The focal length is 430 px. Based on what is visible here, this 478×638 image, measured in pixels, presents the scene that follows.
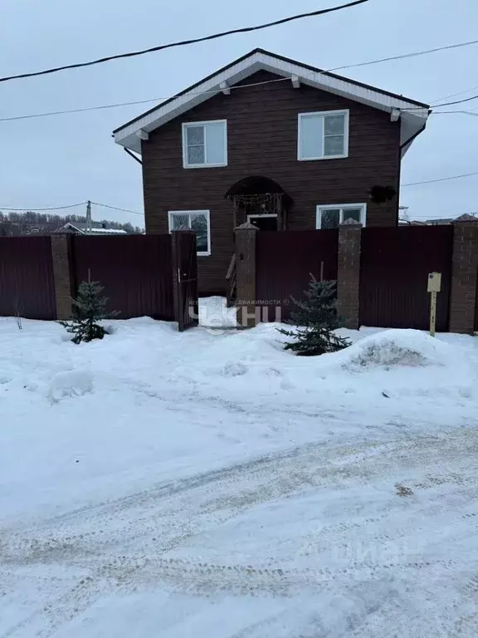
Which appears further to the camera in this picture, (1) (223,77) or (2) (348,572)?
(1) (223,77)

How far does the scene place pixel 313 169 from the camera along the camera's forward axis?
13.3 meters

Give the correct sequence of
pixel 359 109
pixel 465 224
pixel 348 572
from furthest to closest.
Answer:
1. pixel 359 109
2. pixel 465 224
3. pixel 348 572

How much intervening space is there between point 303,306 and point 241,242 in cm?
302

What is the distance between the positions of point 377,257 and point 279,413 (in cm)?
518

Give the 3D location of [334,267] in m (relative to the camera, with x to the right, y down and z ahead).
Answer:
(2.02, -1.09, 8.94)

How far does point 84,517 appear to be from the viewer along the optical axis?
9.50ft

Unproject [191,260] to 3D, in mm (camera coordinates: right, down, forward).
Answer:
(-1056, -1294, 9406)

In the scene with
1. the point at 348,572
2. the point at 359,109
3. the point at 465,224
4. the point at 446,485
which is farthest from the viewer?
the point at 359,109

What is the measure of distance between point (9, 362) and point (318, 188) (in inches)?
406

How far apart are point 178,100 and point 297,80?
3733mm

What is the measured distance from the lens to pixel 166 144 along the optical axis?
559 inches

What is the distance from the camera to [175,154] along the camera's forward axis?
14.2m

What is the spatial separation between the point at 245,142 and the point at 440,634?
13.7m

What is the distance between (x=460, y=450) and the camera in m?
3.84

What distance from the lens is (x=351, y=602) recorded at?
2133 mm

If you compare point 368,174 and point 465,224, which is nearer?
point 465,224

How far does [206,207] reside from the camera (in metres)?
14.1

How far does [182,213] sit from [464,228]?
29.4 ft

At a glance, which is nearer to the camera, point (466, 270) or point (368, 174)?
point (466, 270)

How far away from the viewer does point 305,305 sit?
22.5ft

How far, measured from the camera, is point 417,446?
3.93 meters

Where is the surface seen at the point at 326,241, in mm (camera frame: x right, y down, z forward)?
(1831, -1623, 8891)
